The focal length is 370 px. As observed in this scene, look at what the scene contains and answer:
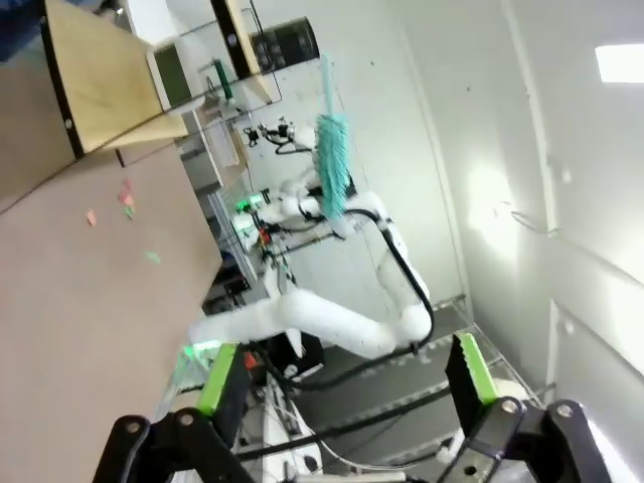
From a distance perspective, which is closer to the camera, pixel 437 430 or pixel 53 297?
pixel 53 297

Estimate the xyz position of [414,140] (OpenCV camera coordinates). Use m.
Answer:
(0.950, -1.111, 3.622)

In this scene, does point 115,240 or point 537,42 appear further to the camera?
point 537,42

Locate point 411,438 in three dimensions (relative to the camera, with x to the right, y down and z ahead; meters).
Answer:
(0.778, 1.689, 2.862)

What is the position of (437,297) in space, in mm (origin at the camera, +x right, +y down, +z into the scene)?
(1414, 624, 4344)

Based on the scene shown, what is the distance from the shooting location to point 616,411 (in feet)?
5.732

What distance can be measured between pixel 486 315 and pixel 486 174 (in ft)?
5.868

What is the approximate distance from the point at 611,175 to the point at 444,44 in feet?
5.846

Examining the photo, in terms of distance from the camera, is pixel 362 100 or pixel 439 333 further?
pixel 439 333

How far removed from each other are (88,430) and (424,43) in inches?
138.93

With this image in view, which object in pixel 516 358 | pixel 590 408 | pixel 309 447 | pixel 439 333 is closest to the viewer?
pixel 309 447

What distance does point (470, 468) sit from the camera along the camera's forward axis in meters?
0.070

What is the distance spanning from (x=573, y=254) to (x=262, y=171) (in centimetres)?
277.2

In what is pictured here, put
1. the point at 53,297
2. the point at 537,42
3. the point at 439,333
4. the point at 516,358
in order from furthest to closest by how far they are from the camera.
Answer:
the point at 439,333, the point at 516,358, the point at 537,42, the point at 53,297

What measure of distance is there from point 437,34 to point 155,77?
2845 mm

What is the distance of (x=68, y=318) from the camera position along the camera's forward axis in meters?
0.392

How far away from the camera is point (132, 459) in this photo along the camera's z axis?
7.3cm

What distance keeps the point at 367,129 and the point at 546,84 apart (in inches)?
82.57

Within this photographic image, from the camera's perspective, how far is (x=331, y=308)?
0.996 m

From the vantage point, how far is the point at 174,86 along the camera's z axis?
52.3 centimetres

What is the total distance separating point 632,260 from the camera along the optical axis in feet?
4.718

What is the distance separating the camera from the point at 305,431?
1.469 meters

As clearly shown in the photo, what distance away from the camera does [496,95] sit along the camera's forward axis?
2.201m
